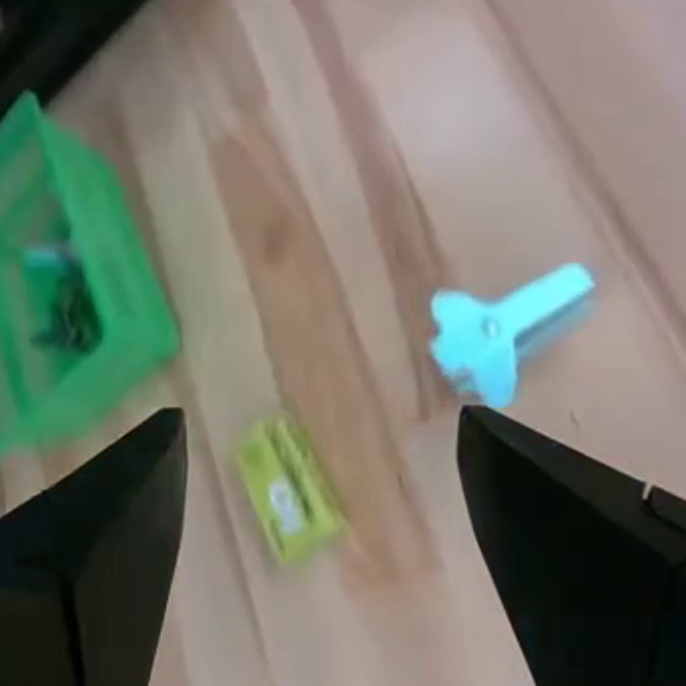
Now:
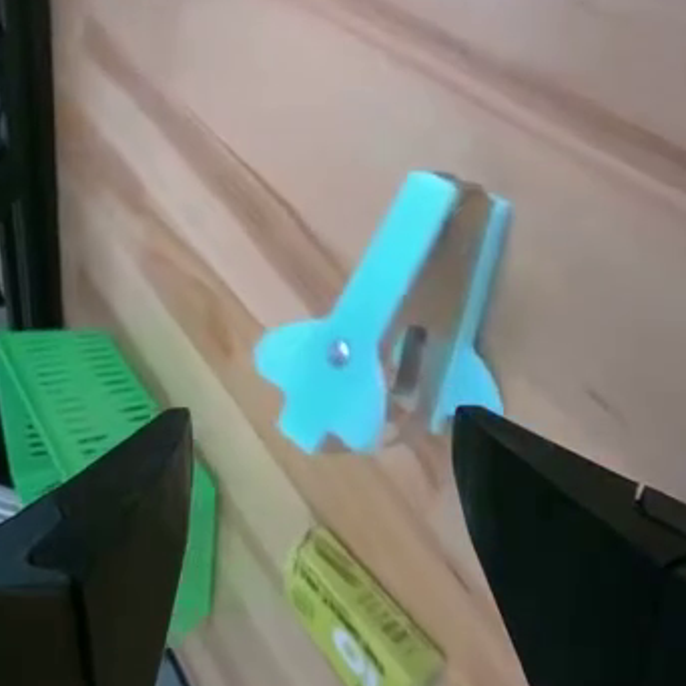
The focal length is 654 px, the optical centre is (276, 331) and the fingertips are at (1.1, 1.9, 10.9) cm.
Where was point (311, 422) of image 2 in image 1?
[464, 354]
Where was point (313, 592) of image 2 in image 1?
[272, 450]
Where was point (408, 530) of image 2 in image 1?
[375, 440]
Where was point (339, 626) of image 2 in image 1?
[283, 480]
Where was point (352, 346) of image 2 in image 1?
[499, 331]
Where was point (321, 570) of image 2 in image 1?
[288, 439]
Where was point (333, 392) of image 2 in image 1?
[484, 346]
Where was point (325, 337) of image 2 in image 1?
[482, 317]
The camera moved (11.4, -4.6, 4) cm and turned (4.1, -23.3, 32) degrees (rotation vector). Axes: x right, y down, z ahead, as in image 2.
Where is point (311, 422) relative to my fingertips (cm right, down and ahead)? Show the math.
Match in image 1: (464, 354)
Lens distortion: small
Corrected for the turn = (464, 354) rotated by (-4.1, 23.3, -32) degrees = (787, 198)
Shift in x = 787 - 311 = 476 px
Pixels from centre = 787 - 276 = 511 px
Depth = (focal length · move right - pixels from centre · move ahead) / shift = (654 · 11.4 - 511 · 4) / 476 = (7455.6 - 2044) / 476 = 5411.6 / 476 = 11.4 cm
Right of the camera = (x - centre x) · depth / focal length = (311 - 276) · 11.4 / 654 = 0.6 cm
Down from the camera = (y - centre y) · depth / focal length = (422 - 331) · 11.4 / 654 = 1.6 cm
Offset = (right, down, depth) - fingertips = (0.6, 1.6, 11.4) - (1.1, 1.9, 10.9) = (-0.5, -0.3, 0.5) cm
Between the fingers? maybe
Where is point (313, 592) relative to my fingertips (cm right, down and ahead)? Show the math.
Match in image 1: (272, 450)
Lens distortion: small
Corrected for the turn = (272, 450) rotated by (-4.1, 23.3, -32) degrees = (630, 415)
Shift in x = 630 - 313 = 317 px
Pixels from centre = 630 - 276 = 354 px
Depth = (focal length · move right - pixels from centre · move ahead) / shift = (654 · 11.4 - 354 · 4) / 317 = (7455.6 - 1416) / 317 = 6039.6 / 317 = 19.1 cm
Right of the camera = (x - centre x) · depth / focal length = (313 - 276) · 19.1 / 654 = 1.1 cm
Down from the camera = (y - centre y) · depth / focal length = (592 - 331) · 19.1 / 654 = 7.6 cm
Offset = (right, down, depth) - fingertips = (1.1, 7.6, 19.1) - (1.1, 1.9, 10.9) = (0.0, 5.7, 8.2) cm
Between the fingers? no
